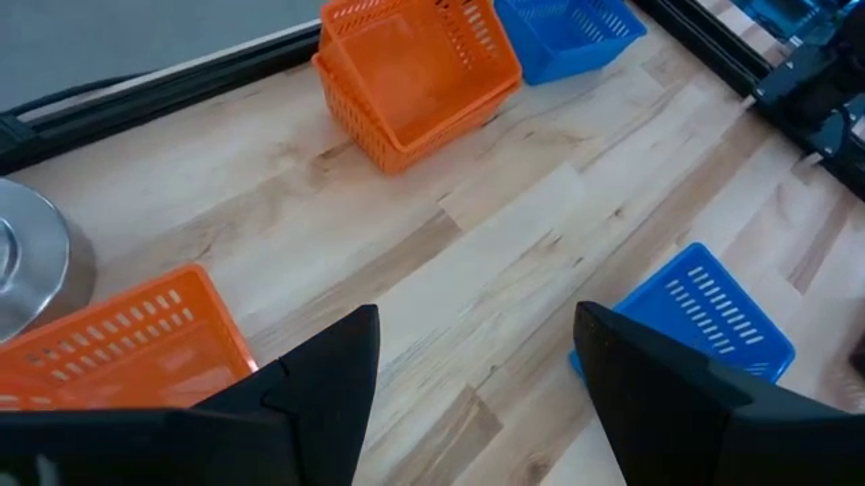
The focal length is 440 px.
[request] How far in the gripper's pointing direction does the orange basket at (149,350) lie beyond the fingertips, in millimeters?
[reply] 144 millimeters
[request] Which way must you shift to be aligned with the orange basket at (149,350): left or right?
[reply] left
